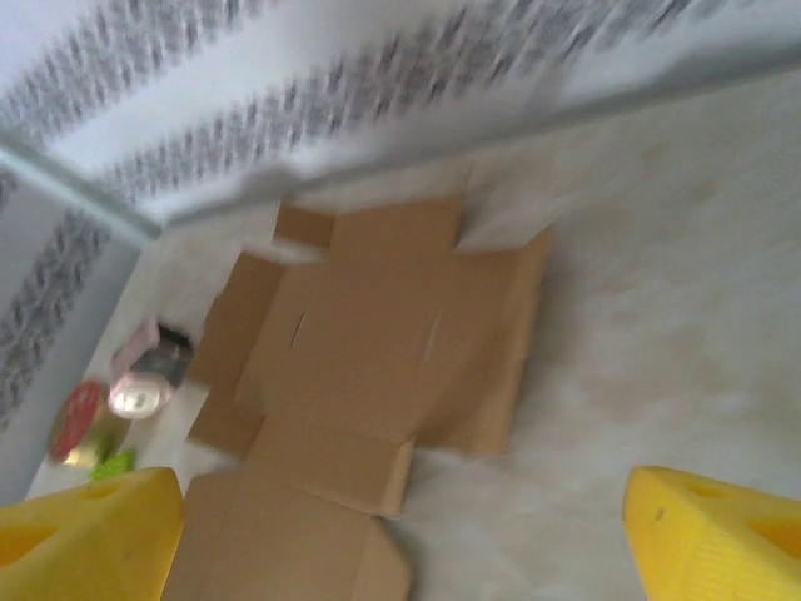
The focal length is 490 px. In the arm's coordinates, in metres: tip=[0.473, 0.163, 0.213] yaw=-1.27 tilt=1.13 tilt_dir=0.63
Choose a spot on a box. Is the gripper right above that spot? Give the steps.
Box: at (379, 349)
Where the gripper would land: (637, 570)
Gap right in the picture ≈ -0.151 m
Gap up in the picture ≈ 0.163 m
Picture right, in the arm's axes = (cos(yaw), sin(yaw)) = (cos(-1.27), sin(-1.27)) = (0.296, -0.955)
Picture up, in the arm's axes = (-sin(yaw), cos(yaw)) = (0.955, 0.296)
Move = gap right × picture right + gap up × picture up = -0.151 × (0.296, -0.955) + 0.163 × (0.955, 0.296) = (0.111, 0.192) m
Target = tip + move = (0.473, 0.163) + (0.111, 0.192) = (0.584, 0.355) m
Distance to move = √(0.111² + 0.192²) = 0.222 m
Lined up (within 0.02 m)? 0.222 ≥ 0.02, so no
